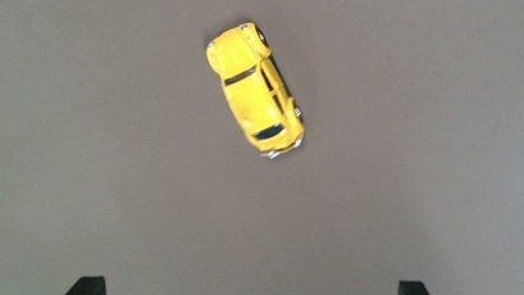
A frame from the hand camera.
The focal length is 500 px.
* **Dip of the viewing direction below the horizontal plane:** 68 deg
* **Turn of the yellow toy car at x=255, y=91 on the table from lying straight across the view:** 61 deg
